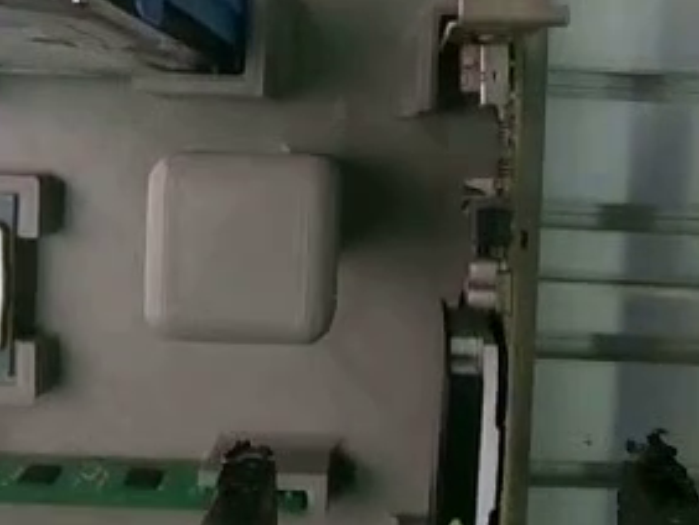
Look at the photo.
**Question:** How far off is pixel column 291, row 372 from whoever took this picture, in cm?
**Answer:** Around 29.6 cm

**Question:** Depth reading at pixel column 241, row 21, in cm?
**Answer:** Around 24.6 cm

**Question:** how far away is pixel column 202, row 117 from the camera in this shot
In cm, please.
**Answer:** Around 28.7 cm

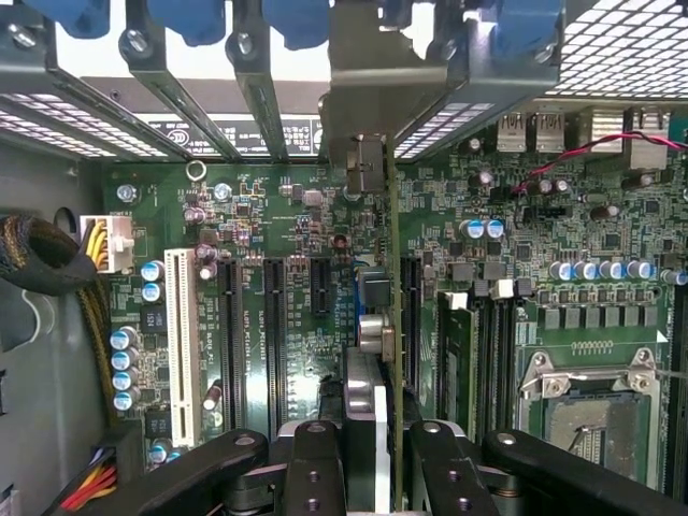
**Question:** How far off is pixel column 232, row 425 from whoever took this picture, in cm?
**Answer:** Around 19.5 cm

**Question:** Depth reading at pixel column 149, row 234, in cm?
**Answer:** Around 18.8 cm

**Question:** how far away is pixel column 130, row 300 from the camera in this shot
In cm, please.
**Answer:** Around 18.9 cm

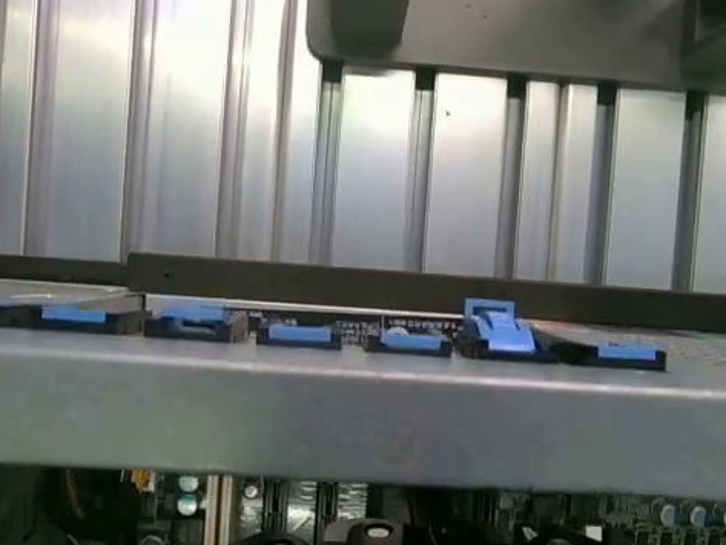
**Question:** How far off is pixel column 23, row 444 from whoever took this picture, in cm?
**Answer:** Around 8.6 cm

**Question:** Depth reading at pixel column 461, row 142, in cm?
**Answer:** Around 25.9 cm

**Question:** how far away is pixel column 120, row 272 from the camera in this shot
In cm, please.
**Answer:** Around 24.7 cm

